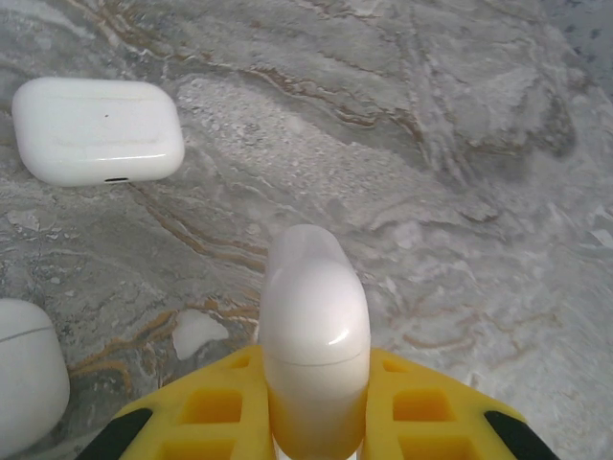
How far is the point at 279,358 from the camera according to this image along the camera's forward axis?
65 mm

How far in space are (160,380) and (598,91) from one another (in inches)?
23.12

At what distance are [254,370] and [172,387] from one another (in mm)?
15

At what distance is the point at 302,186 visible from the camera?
20.2cm

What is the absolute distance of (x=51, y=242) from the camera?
0.456 ft

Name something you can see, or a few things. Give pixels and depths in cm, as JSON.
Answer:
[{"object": "rounded charging case", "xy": [315, 302], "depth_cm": 6.6}]

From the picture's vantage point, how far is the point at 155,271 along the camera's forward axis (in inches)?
6.00

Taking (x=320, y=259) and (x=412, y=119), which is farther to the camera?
(x=412, y=119)

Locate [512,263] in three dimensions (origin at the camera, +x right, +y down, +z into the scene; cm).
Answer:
(14.0, 2.3, 26.0)

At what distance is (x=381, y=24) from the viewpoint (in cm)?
30.1

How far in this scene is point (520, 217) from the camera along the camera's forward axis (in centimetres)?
28.6

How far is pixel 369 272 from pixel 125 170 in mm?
126

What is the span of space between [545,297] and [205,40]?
278mm

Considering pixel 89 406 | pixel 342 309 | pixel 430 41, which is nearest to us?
pixel 342 309

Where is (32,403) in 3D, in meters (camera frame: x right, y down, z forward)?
(-0.079, 0.049, 0.106)

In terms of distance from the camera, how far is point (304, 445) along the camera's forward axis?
0.228 feet

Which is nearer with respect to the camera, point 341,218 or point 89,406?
point 89,406

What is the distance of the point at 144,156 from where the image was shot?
5.91 inches
